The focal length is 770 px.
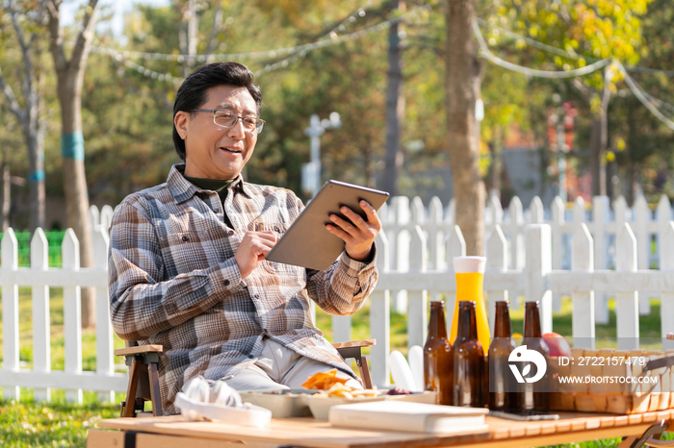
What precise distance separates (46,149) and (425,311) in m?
24.7

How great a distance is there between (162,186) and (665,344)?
1948 millimetres

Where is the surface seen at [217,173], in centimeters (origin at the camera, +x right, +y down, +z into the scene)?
(-46, -20, 299)

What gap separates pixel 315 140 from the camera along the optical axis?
23.2 metres

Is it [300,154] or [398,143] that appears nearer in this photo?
[398,143]

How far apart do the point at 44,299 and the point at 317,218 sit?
3743 millimetres

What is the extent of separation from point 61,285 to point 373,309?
2169 millimetres

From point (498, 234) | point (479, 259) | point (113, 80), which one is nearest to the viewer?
point (479, 259)

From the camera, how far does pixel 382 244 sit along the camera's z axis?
5.24 m

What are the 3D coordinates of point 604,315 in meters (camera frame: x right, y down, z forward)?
(2.91, 1.00, 8.44)

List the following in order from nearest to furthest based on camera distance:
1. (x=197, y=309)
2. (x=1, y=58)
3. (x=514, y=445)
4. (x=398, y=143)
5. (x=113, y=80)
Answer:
(x=514, y=445), (x=197, y=309), (x=398, y=143), (x=1, y=58), (x=113, y=80)

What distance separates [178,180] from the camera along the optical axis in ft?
9.63

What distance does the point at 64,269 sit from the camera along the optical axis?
536 cm

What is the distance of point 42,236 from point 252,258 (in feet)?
11.2

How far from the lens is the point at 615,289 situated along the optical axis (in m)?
4.44

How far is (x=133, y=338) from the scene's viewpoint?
8.81 ft

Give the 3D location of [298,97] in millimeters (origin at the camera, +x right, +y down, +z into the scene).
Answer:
(-1488, -4832, 29547)

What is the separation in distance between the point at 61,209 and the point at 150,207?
35.2m

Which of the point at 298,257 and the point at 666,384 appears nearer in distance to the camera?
the point at 666,384

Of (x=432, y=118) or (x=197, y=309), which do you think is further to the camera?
(x=432, y=118)

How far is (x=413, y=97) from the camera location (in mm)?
31062

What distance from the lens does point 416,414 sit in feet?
5.18

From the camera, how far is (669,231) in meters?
4.88
